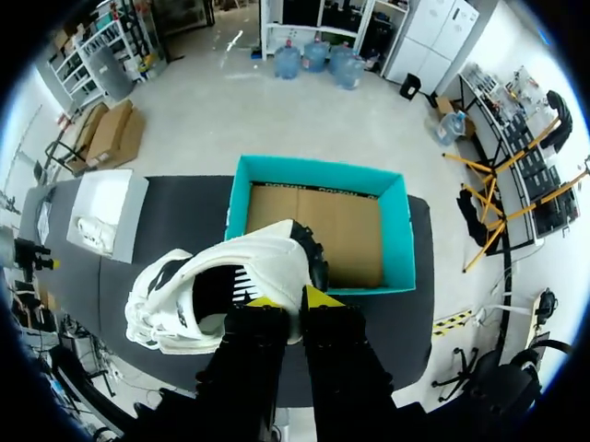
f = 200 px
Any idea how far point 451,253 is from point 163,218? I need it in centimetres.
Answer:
~207.6 centimetres
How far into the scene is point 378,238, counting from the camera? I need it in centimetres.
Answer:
~53.8 centimetres
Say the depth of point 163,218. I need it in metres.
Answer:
~0.509 metres
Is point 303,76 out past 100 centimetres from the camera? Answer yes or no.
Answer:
Yes
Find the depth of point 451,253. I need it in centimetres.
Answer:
~137.7 centimetres
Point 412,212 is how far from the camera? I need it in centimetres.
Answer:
~58.4 centimetres
